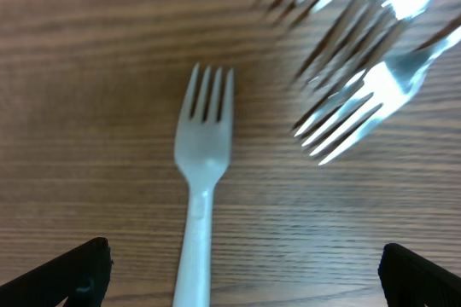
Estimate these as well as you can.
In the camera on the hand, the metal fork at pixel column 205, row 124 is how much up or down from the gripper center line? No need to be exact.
29 millimetres up
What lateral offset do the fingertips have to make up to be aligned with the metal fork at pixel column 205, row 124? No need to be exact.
18 millimetres to the left
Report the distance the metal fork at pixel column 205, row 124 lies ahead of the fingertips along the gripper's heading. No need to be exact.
~49 millimetres
